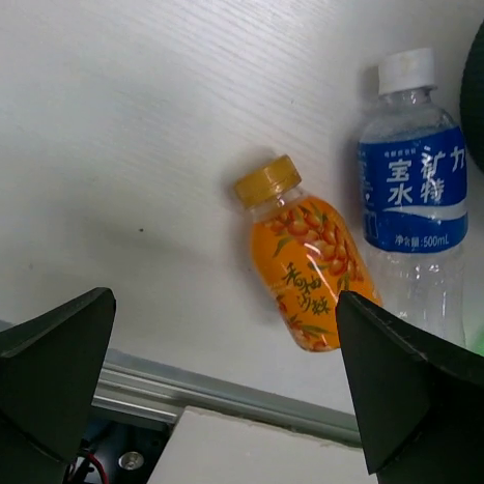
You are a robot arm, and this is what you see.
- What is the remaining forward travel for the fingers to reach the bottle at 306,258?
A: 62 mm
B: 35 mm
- A: 62 mm
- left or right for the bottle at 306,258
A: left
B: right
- B: right
